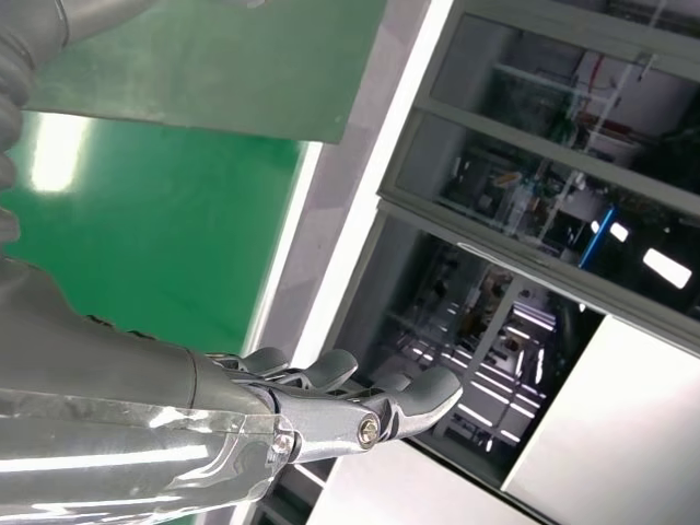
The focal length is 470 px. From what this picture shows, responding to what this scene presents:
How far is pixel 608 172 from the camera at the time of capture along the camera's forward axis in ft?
8.167

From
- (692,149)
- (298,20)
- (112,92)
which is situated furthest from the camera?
(692,149)

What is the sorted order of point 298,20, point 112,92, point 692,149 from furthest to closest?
point 692,149, point 298,20, point 112,92

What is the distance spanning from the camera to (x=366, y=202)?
300.0 centimetres

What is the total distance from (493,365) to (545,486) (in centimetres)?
81.1

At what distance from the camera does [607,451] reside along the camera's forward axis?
9.551 feet

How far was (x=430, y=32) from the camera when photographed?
260.1cm

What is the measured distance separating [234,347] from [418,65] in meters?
2.248

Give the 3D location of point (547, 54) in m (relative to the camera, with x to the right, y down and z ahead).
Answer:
(1.095, -1.159, 2.653)

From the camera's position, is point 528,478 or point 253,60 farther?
point 528,478

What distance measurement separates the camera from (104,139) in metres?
0.462

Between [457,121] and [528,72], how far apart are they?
0.478m

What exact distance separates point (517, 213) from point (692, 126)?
0.941m

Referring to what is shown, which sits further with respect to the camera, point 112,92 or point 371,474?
point 371,474

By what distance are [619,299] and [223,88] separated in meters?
2.662

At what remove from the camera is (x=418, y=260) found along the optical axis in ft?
10.590

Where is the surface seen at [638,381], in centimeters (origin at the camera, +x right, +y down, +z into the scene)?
(171.1, 70.7, 282.9)

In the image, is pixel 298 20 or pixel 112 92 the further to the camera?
pixel 298 20

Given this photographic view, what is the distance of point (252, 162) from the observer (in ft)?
2.256

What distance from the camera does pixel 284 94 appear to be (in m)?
0.590

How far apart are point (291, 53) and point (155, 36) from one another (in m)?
0.200

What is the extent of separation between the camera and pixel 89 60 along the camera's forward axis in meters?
0.358

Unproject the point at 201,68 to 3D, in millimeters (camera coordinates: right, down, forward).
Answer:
(-146, -190, 457)
